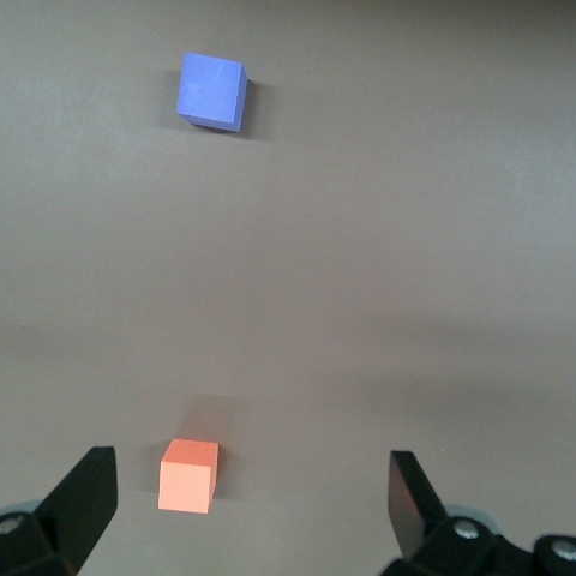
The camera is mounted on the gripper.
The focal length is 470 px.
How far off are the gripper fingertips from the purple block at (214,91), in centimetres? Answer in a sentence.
Measured from the fingertips, the purple block at (214,91) is 40.8 cm away.
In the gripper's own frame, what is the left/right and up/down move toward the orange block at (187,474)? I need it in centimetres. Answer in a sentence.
The in-plane displacement from the gripper axis to the orange block at (187,474) amounts to 10.4 cm left and 20.4 cm down.
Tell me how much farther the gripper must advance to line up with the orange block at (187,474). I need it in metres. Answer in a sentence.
The axial distance from the jaws to the orange block at (187,474) is 0.367 m.
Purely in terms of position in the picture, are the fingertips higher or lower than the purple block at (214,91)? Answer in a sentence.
The fingertips are lower in the picture.
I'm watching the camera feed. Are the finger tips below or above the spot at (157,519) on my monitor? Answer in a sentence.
The finger tips appear above the spot at (157,519) in the frame.
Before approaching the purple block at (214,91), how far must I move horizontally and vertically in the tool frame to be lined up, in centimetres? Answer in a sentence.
To center the purple block at (214,91) on the tool axis, the gripper moves 6.1 cm left and 22.4 cm up.
